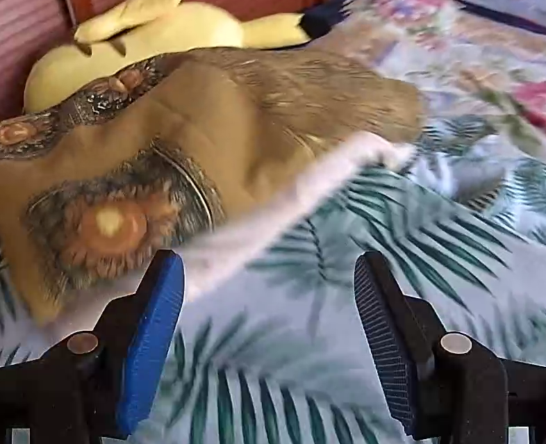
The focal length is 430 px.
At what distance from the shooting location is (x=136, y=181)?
228 mm

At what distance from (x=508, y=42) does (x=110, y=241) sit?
1042mm

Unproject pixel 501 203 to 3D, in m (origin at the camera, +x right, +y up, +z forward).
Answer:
(0.312, 0.017, 0.540)

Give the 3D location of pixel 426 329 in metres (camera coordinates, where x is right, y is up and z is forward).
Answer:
(0.033, -0.024, 0.088)

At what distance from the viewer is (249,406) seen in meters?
0.176

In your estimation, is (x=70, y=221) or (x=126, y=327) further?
(x=70, y=221)

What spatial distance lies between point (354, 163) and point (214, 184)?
0.293ft

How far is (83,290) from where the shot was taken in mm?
199

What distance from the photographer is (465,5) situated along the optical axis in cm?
103.0

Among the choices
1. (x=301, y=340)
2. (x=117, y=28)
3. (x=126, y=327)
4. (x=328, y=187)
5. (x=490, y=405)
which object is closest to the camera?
(x=490, y=405)

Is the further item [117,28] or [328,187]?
[117,28]

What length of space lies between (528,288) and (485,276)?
0.025m

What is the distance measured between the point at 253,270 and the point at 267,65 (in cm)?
13.8

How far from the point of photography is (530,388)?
71mm

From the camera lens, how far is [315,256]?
0.226m

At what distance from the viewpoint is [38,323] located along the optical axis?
0.663 feet

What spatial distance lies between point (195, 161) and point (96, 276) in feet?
0.264

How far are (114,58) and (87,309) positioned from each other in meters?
0.470

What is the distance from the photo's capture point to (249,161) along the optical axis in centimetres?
23.2

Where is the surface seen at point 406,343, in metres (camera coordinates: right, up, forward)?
(0.027, -0.025, 0.084)

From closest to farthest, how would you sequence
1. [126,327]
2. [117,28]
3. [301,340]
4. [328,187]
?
[126,327] → [301,340] → [328,187] → [117,28]

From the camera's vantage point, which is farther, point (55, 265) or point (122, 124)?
point (122, 124)

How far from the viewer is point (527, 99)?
2.373ft
